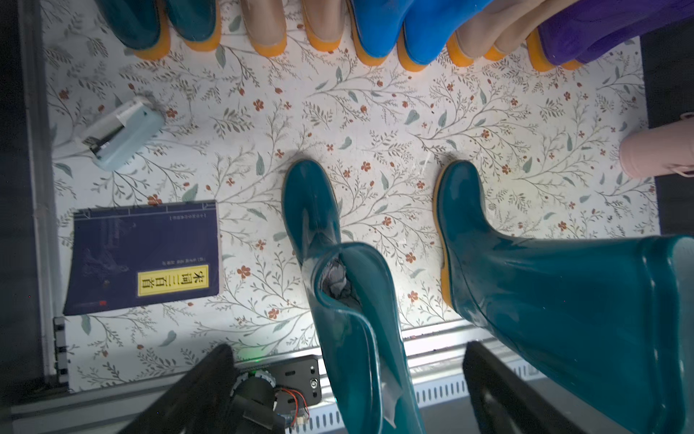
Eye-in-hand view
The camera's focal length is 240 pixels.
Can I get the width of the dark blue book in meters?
0.128 metres
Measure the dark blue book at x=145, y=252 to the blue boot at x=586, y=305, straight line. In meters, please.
0.516 metres
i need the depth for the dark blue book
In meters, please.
0.342 metres
